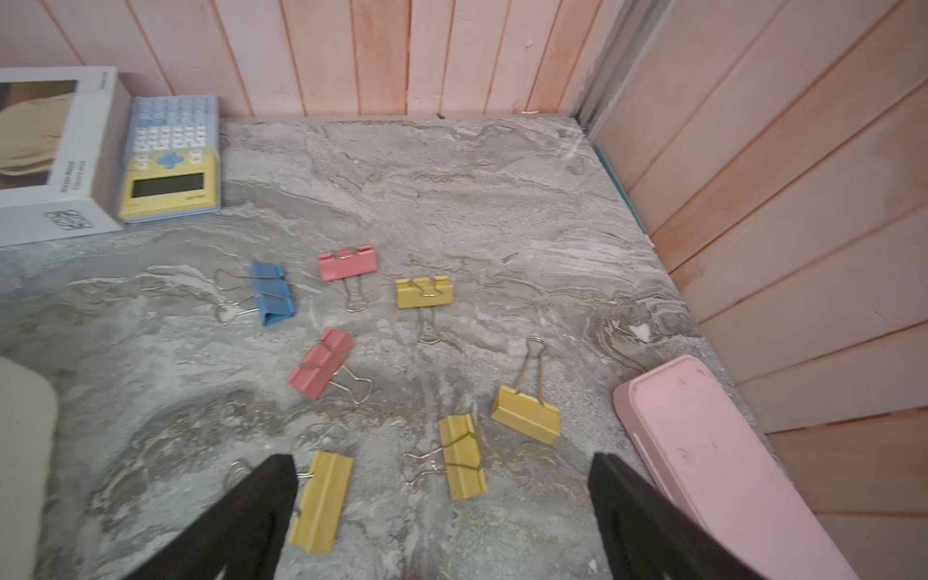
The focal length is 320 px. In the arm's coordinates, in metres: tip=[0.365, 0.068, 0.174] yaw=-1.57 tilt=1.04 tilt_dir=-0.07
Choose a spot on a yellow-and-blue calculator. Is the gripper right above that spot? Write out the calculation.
Yellow-and-blue calculator: pixel (171, 160)
Going straight down, the gripper lands at: (419, 495)
Gap right in the picture ≈ -0.260 m
Gap up in the picture ≈ 0.262 m
Picture right, in the arm's axes = (cos(yaw), sin(yaw)) = (cos(-1.57), sin(-1.57)) = (0.001, -1.000)
Picture up, in the arm's axes = (-sin(yaw), cos(yaw)) = (1.000, 0.001)
Move = gap right × picture right + gap up × picture up = -0.260 × (0.001, -1.000) + 0.262 × (1.000, 0.001) = (0.262, 0.260) m
New position = tip + move = (0.365, 0.068) + (0.262, 0.260) = (0.627, 0.328) m
Length of the move = √(0.262² + 0.260²) = 0.369 m
Lined up (within 0.02 m)? 0.369 ≥ 0.02, so no
